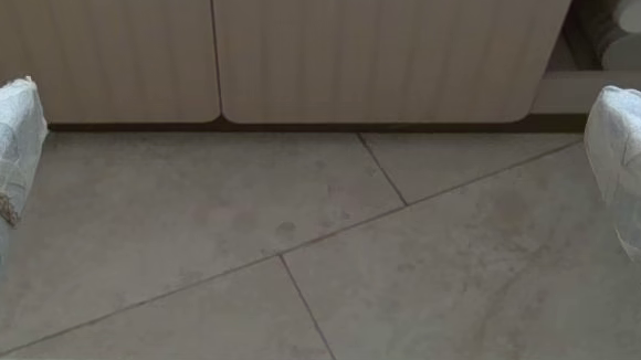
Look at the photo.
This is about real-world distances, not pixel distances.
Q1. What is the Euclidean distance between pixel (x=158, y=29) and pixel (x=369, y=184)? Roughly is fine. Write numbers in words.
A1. thirty-six centimetres

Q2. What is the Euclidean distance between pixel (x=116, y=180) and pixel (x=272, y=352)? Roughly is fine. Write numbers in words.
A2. thirty-four centimetres

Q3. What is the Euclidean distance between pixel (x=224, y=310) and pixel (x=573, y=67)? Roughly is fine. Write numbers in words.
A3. fifty-eight centimetres

